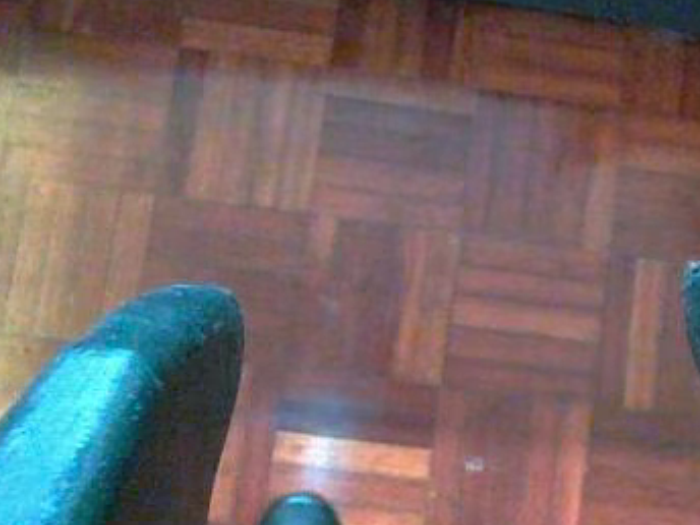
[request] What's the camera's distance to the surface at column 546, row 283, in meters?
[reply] 0.68 meters
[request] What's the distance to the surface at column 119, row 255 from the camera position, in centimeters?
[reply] 71 centimeters
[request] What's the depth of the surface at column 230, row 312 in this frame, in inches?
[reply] 4 inches
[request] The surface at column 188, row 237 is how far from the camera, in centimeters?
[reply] 71 centimeters
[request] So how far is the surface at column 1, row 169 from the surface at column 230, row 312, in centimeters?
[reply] 68 centimeters
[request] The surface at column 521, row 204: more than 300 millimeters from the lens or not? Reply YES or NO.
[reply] YES
